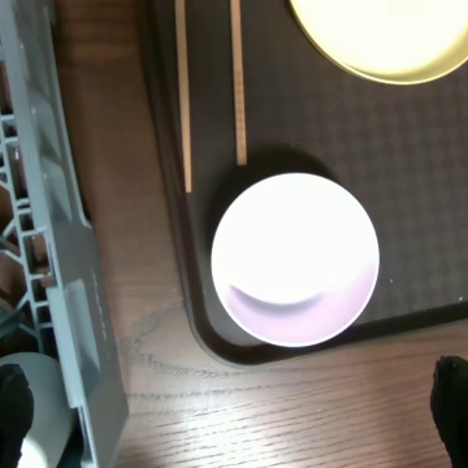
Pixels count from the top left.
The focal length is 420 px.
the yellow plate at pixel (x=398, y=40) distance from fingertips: 352 mm
